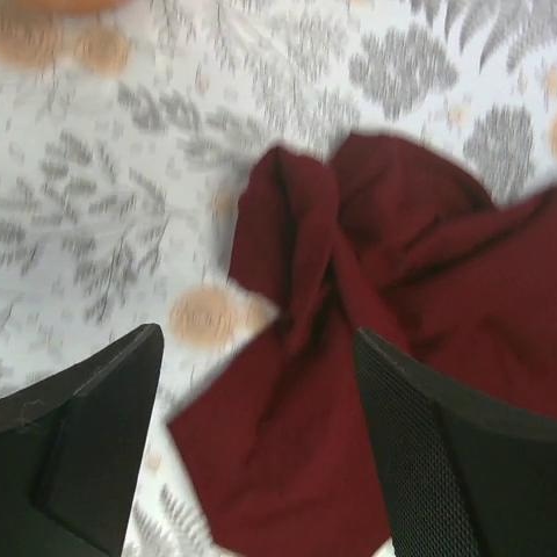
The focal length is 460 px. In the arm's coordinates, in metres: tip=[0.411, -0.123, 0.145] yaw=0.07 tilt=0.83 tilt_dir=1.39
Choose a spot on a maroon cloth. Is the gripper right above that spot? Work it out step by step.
Maroon cloth: at (384, 240)
Where the gripper would land: (201, 295)
Offset right in the picture ~ 0.107 m
Offset up in the picture ~ 0.033 m
Picture right, in the arm's axes = (cos(yaw), sin(yaw)) = (cos(0.07), sin(0.07)) = (0.998, 0.070)
Picture up, in the arm's axes = (-sin(yaw), cos(yaw)) = (-0.070, 0.998)
Move = offset right * picture right + offset up * picture up = 0.107 * (0.998, 0.070) + 0.033 * (-0.070, 0.998) = (0.104, 0.040) m
Goal = tip + move = (0.411, -0.123) + (0.104, 0.040) = (0.515, -0.083) m
Length of the move = sqrt(0.104**2 + 0.040**2) = 0.111 m
Lined up (within 0.02 m)? 0.111 >= 0.02, so no
